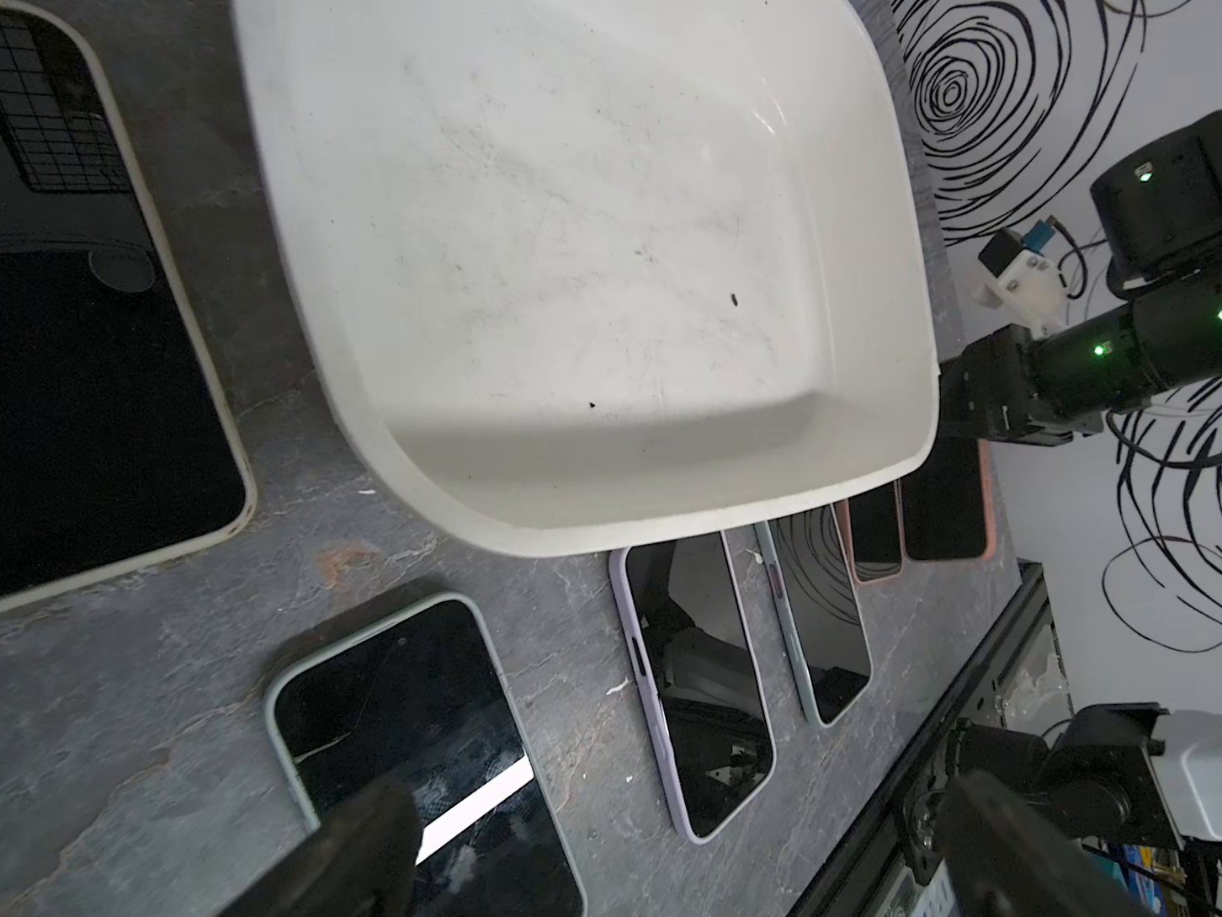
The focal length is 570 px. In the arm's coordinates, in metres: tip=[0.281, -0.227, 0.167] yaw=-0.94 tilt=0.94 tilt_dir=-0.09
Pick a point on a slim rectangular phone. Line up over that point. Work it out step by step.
Slim rectangular phone: at (399, 703)
Spot straight below the gripper: (402, 689)
Gap right in the image ≈ -0.001 m
Gap up in the image ≈ -0.004 m
Image right, in the arm's axes = (cos(yaw), sin(yaw)) = (cos(-0.94), sin(-0.94)) = (0.590, -0.808)
Image up, in the arm's axes = (-sin(yaw), cos(yaw)) = (0.808, 0.590)
Move = gap right × image right + gap up × image up = -0.001 × (0.590, -0.808) + (-0.004) × (0.808, 0.590) = (-0.004, -0.002) m
Goal = tip + move = (0.281, -0.227) + (-0.004, -0.002) = (0.277, -0.229) m
Length of the move = √((-0.004)² + (-0.002)²) = 0.004 m
Lined up before the move (within 0.02 m)? 0.004 < 0.02, so yes
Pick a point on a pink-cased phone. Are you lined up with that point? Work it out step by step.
Pink-cased phone: at (651, 703)
Spot straight below the gripper: (402, 689)
Gap right in the image ≈ 0.116 m
Gap up in the image ≈ -0.018 m
Image right, in the arm's axes = (cos(yaw), sin(yaw)) = (cos(-0.94), sin(-0.94)) = (0.590, -0.808)
Image up, in the arm's axes = (-sin(yaw), cos(yaw)) = (0.808, 0.590)
Move = gap right × image right + gap up × image up = 0.116 × (0.590, -0.808) + (-0.018) × (0.808, 0.590) = (0.054, -0.104) m
Goal = tip + move = (0.281, -0.227) + (0.054, -0.104) = (0.335, -0.331) m
Length of the move = √(0.054² + (-0.104)²) = 0.117 m
Lined up (within 0.02 m)? 0.117 ≥ 0.02, so no
